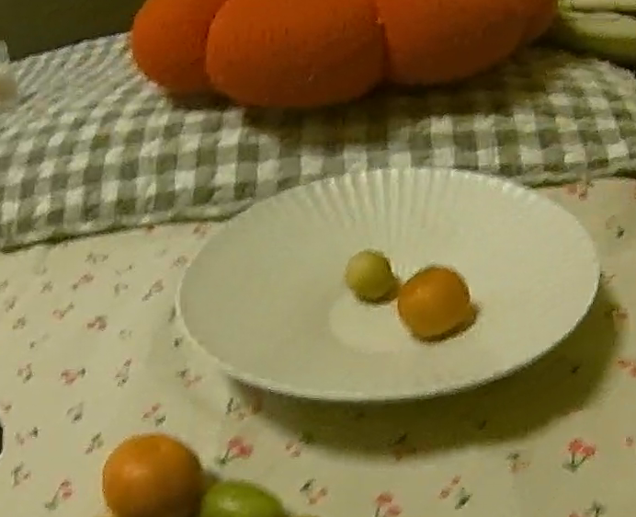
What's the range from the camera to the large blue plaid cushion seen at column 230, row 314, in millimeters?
This photo doesn't show any large blue plaid cushion.
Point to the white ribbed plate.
column 268, row 314
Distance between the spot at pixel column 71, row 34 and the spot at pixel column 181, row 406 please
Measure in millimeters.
832 mm
